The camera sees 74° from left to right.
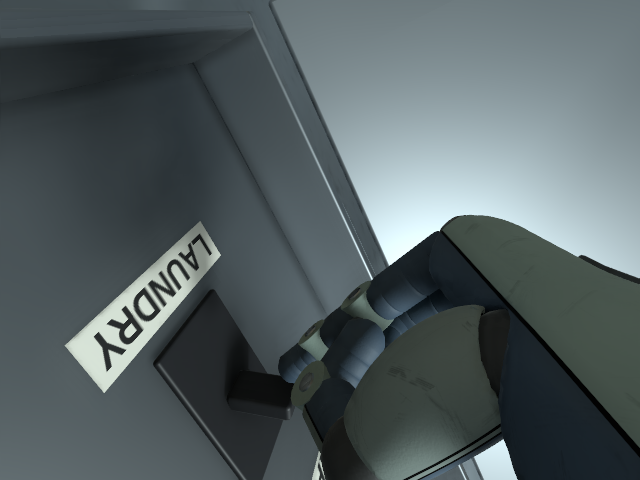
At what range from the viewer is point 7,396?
10.0 cm

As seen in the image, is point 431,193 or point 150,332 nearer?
point 150,332

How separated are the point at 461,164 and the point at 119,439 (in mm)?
212

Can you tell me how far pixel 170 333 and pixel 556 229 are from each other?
245 mm

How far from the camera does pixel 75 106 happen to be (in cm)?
14.2

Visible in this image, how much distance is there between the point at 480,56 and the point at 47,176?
215 mm

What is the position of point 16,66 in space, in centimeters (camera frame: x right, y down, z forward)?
(-6.8, -3.9, 9.5)

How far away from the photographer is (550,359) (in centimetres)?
6.2

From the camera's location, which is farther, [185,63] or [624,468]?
[185,63]

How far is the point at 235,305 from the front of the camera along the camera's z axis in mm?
190

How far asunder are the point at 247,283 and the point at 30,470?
0.114 meters

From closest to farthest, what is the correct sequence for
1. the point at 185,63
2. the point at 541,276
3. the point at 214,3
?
the point at 541,276
the point at 185,63
the point at 214,3

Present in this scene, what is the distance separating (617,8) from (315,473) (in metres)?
0.306

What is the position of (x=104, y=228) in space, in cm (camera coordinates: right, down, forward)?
(-7.0, -0.4, 13.8)

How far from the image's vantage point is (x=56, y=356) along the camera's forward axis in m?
0.112

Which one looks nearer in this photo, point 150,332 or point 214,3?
point 150,332

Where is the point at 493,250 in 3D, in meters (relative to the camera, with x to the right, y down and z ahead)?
(0.038, 0.002, 0.092)

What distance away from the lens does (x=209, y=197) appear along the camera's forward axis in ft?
0.642

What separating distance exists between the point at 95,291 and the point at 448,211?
0.192 meters

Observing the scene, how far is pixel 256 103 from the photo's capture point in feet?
0.714

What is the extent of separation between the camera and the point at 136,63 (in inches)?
5.98

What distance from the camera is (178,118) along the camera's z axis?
7.56 inches

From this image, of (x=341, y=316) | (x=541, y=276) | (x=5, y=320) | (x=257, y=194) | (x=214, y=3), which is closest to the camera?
(x=541, y=276)
